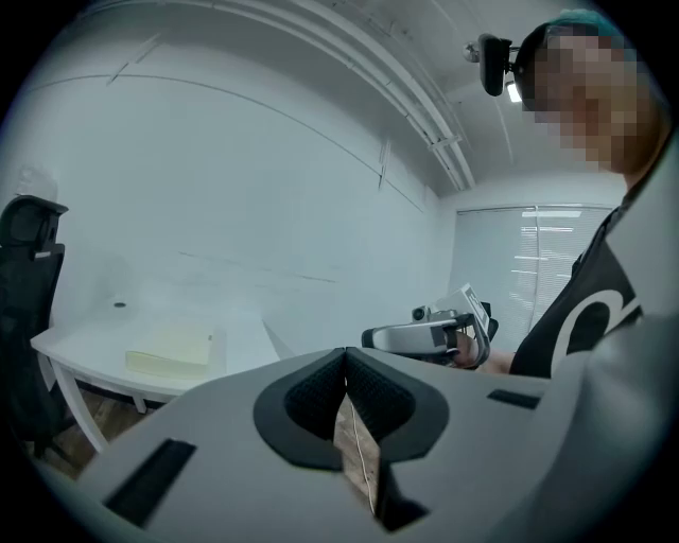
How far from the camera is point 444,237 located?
203.9cm

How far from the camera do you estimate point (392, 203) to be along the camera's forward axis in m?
1.532

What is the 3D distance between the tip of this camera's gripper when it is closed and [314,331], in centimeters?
112.1

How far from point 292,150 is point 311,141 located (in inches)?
7.42

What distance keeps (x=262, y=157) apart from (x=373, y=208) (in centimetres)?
98.4

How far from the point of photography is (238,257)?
825 millimetres

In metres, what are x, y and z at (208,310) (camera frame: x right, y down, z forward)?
(-0.747, 0.225, 0.734)

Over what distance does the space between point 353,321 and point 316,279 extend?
0.526 m

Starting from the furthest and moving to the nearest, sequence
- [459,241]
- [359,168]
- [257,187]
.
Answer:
[459,241] > [359,168] > [257,187]

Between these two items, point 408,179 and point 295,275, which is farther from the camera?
point 408,179

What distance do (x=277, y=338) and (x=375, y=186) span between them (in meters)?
1.507

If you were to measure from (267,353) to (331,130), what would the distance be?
5.279ft

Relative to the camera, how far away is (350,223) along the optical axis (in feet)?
4.123

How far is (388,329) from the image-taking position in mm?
134

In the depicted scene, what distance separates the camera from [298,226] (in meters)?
1.022

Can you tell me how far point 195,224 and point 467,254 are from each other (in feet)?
8.754

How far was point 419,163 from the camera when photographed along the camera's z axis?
6.065 ft

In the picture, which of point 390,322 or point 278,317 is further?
point 390,322

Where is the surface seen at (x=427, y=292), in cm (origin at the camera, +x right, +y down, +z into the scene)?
(116.8, 30.1, 203.4)

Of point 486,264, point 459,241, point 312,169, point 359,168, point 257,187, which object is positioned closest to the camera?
point 257,187

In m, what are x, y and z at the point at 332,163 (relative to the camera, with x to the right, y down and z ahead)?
(-0.072, -0.842, 1.127)

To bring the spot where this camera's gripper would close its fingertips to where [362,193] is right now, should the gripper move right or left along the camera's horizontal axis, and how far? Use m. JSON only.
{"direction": "right", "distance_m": 0.171}

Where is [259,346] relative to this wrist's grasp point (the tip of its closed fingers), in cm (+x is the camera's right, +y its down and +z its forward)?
(-36.1, 27.4, 49.7)

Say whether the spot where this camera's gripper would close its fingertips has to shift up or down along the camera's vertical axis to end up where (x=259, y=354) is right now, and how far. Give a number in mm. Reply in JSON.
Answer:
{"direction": "down", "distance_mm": 279}

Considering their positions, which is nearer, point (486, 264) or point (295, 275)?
point (295, 275)

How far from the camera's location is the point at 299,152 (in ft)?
3.191

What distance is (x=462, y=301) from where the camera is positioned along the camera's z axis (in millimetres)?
171
